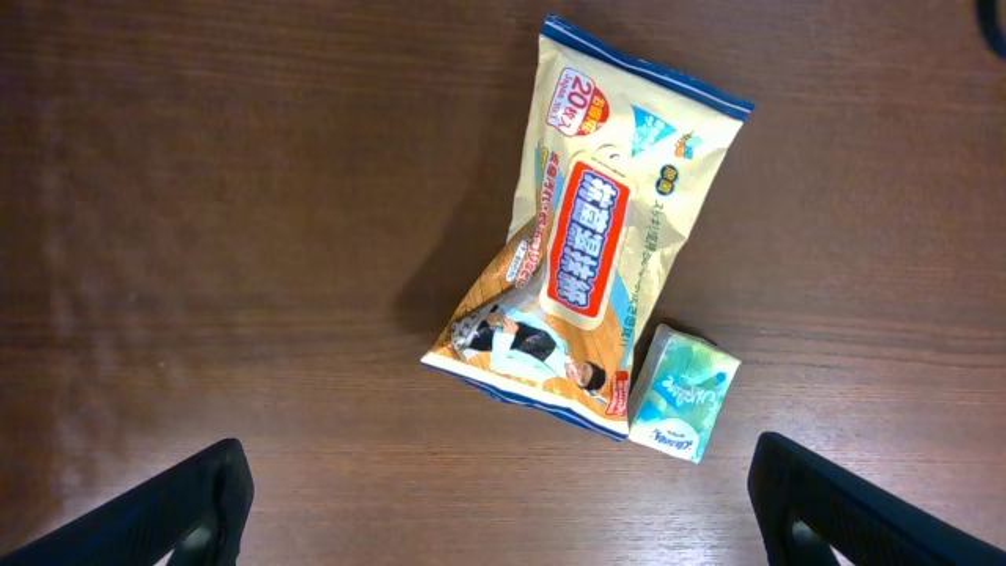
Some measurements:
(1) Pushing it toward the image centre, which direction does the small packet at pixel (686, 376) go: right or left?
Solution: left
(2) Which side of the small packet at pixel (686, 376) do I nudge, right or left, so it ends up farther from the middle of the image?
Solution: left
